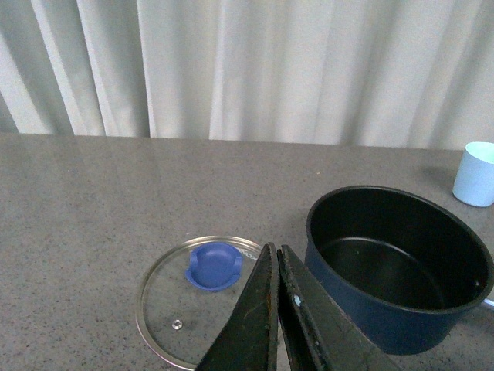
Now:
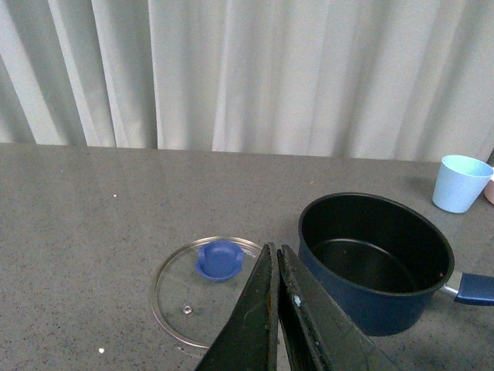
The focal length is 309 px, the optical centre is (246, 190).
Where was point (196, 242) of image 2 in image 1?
[189, 242]
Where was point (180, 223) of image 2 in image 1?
[172, 220]
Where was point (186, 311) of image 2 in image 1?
[176, 327]
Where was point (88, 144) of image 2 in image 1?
[75, 133]
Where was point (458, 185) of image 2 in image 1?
[483, 175]
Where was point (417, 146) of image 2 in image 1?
[432, 133]
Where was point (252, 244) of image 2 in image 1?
[252, 244]
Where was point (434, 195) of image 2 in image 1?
[455, 187]
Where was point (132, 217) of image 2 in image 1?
[119, 213]
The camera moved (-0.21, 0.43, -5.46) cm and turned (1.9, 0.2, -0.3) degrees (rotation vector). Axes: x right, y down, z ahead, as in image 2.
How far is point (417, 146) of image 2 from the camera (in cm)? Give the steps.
In image 1: (432, 133)
Lens distortion: small
Without the rotation = (432, 133) rotated by (-1.9, -0.2, 0.3) degrees = (430, 145)
Parallax in x = 430 − 417 = 13 px
Pixels from centre = 430 − 246 = 184 px
Depth = (focal length × move right − pixels from centre × move ahead) / parallax = (309 × (-0.21) − 184 × (-5.46)) / 13 = (-64.89 − (-1004.64)) / 13 = 939.75 / 13 = 72.3 cm
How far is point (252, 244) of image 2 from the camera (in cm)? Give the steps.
In image 1: (252, 244)
Lens distortion: small
Without the rotation = (252, 244) rotated by (-1.9, -0.2, 0.3) degrees = (251, 255)
Parallax in y = 255 − 244 = 11 px
Pixels from centre = 255 − 190 = 65 px
Depth = (focal length × move down − pixels from centre × move ahead) / parallax = (309 × 0.43 − 65 × (-5.46)) / 11 = (132.87 − (-354.9)) / 11 = 487.77 / 11 = 44.3 cm
